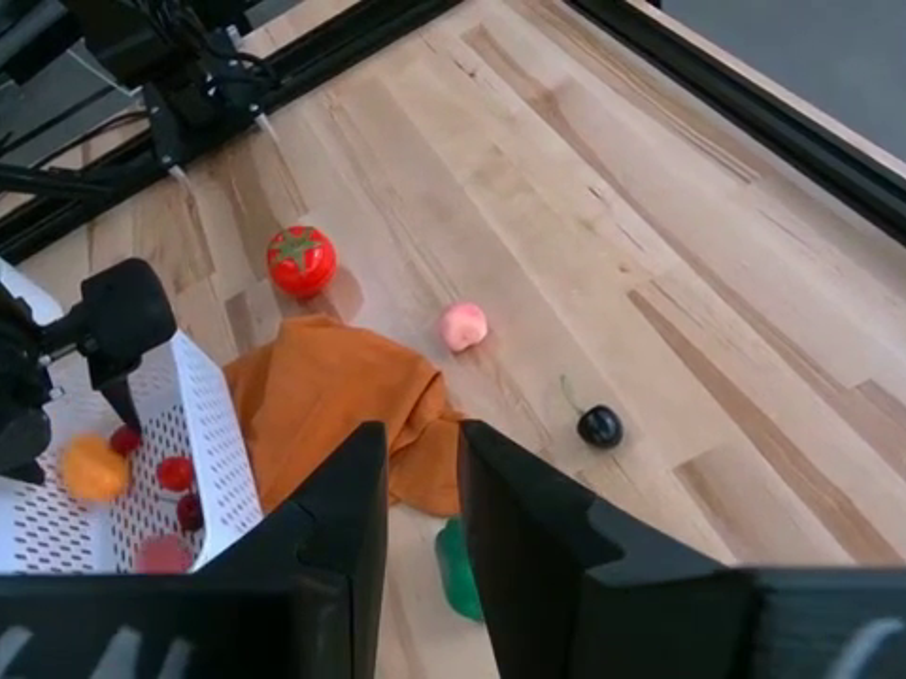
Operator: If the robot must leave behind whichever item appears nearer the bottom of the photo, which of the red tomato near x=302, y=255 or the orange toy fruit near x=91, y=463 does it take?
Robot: the red tomato
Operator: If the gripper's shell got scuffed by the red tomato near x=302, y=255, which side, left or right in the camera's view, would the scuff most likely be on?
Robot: left
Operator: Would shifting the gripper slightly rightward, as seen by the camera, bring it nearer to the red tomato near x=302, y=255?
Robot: no
